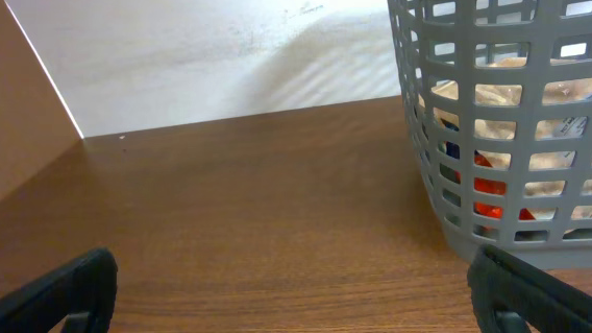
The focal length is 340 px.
shift to point the jaws at the basket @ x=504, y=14: Right 0.222 metres; up 0.039 metres.
the basket depth along approach from the gripper tips: 0.331 metres.
